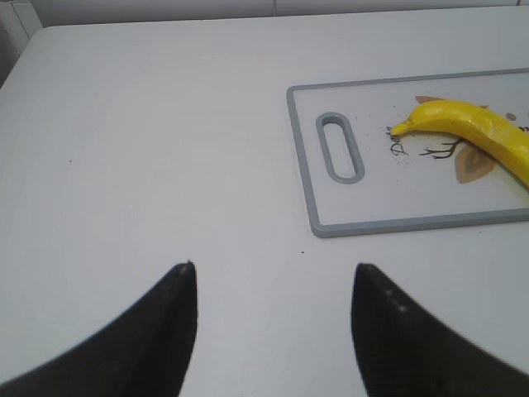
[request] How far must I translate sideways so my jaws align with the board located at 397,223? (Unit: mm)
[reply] Right 122 millimetres.
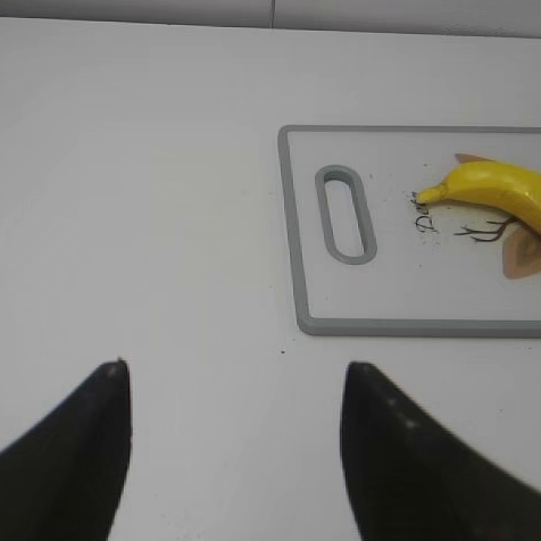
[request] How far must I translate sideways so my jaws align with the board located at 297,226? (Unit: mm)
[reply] Right 53 millimetres.
